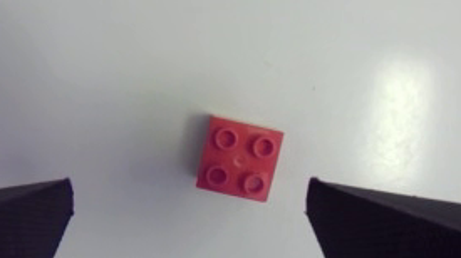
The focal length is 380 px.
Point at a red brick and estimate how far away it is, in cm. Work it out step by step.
Location: (237, 158)
Endpoints: (202, 151), (274, 167)
Size in the image = √((274 − 202)² + (167 − 151)²) = 74 px
Physical size ≈ 3.1 cm
Depth = focal length × physical size ÷ size in the image = 380 × 3.1 ÷ 74 = 15.9 cm
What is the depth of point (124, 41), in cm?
18.1
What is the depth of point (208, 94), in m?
0.178
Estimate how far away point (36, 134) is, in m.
0.183
